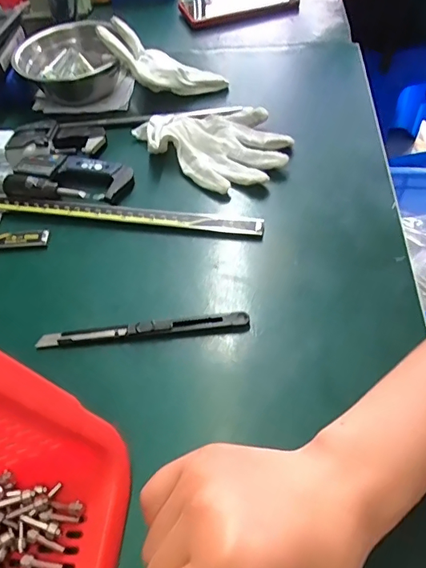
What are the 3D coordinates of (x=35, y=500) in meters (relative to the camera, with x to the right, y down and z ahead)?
(-0.096, 0.118, 0.247)

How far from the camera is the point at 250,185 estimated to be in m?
0.410

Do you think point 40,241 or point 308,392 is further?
point 40,241

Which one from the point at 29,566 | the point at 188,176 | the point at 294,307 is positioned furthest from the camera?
the point at 188,176

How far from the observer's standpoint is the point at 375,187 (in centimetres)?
39.8

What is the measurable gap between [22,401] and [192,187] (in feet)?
0.871

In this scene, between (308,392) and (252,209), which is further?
(252,209)

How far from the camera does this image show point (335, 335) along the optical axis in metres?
0.324

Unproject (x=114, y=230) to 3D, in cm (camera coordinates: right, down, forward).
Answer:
(-8.5, -4.6, 38.9)

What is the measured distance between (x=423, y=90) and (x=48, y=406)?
49.58 inches

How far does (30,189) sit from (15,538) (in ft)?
0.928

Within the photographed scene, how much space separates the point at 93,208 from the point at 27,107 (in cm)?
19.3

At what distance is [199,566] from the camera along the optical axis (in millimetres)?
163

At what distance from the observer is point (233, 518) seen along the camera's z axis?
16.9 cm

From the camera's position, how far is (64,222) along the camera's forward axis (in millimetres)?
398

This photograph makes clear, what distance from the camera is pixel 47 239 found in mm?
387

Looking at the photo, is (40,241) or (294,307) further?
(40,241)

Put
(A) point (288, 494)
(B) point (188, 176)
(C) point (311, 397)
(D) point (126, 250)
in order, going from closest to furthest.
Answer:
(A) point (288, 494)
(C) point (311, 397)
(D) point (126, 250)
(B) point (188, 176)

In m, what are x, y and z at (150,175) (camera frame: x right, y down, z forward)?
(-0.063, -0.108, 0.454)

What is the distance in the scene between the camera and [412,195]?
0.766 metres

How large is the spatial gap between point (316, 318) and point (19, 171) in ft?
0.976

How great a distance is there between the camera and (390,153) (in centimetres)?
157.6

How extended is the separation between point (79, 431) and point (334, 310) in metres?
0.197
